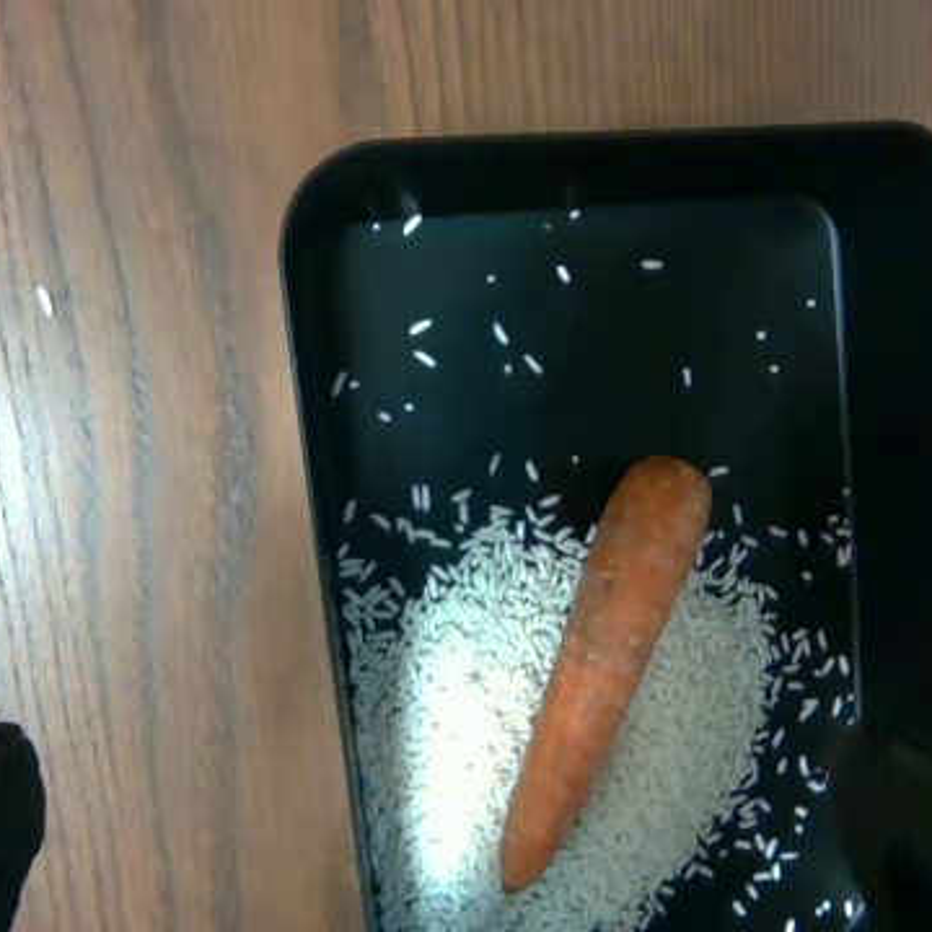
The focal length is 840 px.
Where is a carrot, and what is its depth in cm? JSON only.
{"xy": [656, 521], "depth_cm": 22.2}
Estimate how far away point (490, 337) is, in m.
0.23
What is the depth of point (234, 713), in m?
0.23
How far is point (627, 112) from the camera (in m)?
0.24
